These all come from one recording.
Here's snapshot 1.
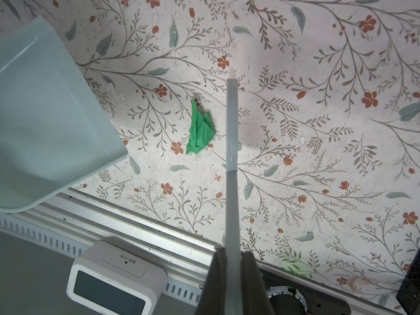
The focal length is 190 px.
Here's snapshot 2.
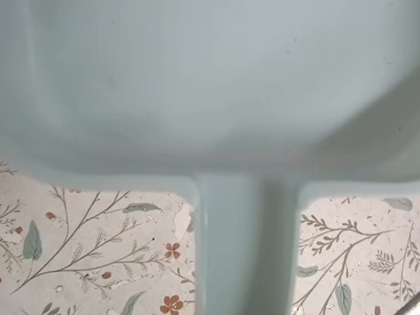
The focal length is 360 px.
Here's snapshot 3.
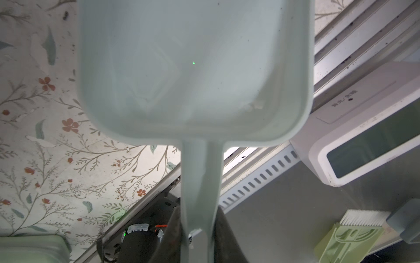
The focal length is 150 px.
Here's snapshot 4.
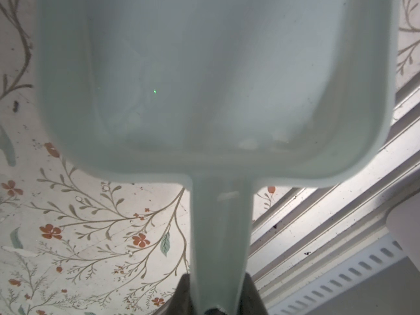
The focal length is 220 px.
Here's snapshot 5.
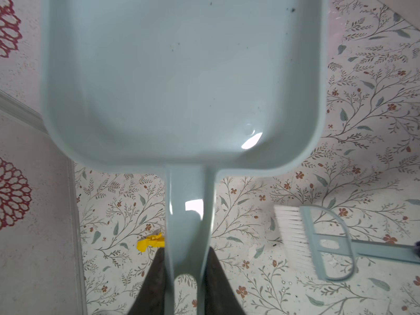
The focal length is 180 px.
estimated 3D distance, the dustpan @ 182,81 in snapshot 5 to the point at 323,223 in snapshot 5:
41.0cm
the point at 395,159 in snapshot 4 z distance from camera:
14.7cm
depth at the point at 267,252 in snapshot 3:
35.3cm
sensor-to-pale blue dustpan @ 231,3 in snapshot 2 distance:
9.5cm
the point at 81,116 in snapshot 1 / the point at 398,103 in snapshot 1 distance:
34.0cm
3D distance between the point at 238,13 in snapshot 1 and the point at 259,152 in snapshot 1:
15.7cm
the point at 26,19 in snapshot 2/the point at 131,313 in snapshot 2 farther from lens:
the point at 131,313 in snapshot 2
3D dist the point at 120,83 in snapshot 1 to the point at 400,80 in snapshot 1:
34.4cm
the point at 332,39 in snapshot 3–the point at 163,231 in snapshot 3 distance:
34.3cm
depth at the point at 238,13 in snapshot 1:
21.7cm
